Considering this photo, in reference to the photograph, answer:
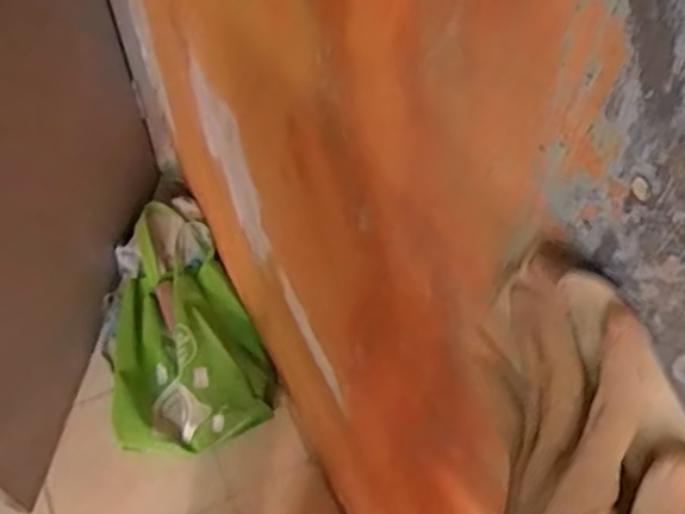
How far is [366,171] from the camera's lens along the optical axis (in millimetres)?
547

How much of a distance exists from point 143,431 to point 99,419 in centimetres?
9.0

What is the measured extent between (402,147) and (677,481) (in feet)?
0.782

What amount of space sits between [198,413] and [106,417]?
7.15 inches

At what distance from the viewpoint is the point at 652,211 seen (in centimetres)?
25.9

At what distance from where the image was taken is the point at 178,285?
1.641 m

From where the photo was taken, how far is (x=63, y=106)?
153.5 centimetres

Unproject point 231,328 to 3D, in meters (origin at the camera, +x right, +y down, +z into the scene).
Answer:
(-0.229, 0.146, 1.592)

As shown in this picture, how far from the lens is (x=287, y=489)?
1.520 m

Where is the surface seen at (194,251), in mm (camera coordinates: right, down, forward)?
(-327, -15, 1695)

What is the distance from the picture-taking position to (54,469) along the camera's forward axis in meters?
1.456

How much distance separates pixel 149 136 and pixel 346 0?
55.01 inches

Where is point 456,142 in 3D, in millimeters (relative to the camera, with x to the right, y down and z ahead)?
(58, -58, 382)

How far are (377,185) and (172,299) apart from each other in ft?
3.831

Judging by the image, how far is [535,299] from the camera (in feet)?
1.133

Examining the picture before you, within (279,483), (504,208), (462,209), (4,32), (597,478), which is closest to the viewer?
(597,478)

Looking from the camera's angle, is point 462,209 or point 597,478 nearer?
point 597,478

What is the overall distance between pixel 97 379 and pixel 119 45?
0.701 meters

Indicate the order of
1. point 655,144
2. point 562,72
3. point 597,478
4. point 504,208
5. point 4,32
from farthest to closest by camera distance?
point 4,32, point 504,208, point 597,478, point 562,72, point 655,144

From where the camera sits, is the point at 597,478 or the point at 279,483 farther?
the point at 279,483

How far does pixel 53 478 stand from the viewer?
145.2 centimetres

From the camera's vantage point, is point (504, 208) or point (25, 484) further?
point (25, 484)

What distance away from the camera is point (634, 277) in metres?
0.283
